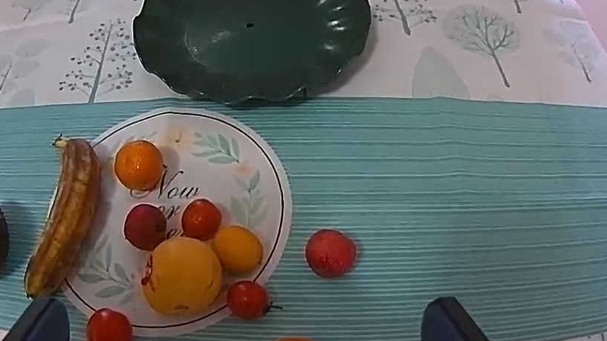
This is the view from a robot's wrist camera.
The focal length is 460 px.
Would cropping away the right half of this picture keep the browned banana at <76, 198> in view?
Yes.

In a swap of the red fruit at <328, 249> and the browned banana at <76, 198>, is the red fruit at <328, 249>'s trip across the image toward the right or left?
Left.

